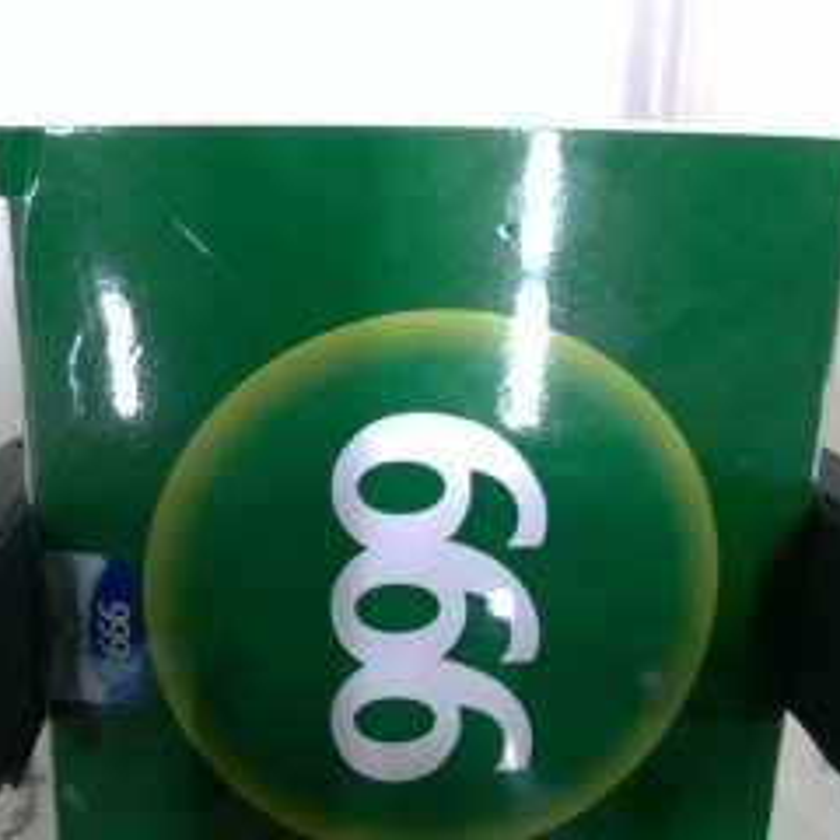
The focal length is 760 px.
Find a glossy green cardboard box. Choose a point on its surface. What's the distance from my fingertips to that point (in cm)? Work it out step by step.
Where the fingertips would meet: at (398, 463), depth ≈ 11.2 cm
Glossy green cardboard box: at (428, 355), depth ≈ 7.1 cm
Ahead = object depth - fingertip depth = 7.1 - 11.2 = -4.1 cm
Right of the fingertips ≈ 0.0 cm
Down from the fingertips ≈ -1.2 cm
Distance = sqrt(ahead^2 + right^2 + down^2) = sqrt((-4.1)^2 + 0.0^2 + (-1.2)^2) = 4.3 cm
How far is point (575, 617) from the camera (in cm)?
7.6
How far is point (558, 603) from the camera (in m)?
0.076
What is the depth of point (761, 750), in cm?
8.1
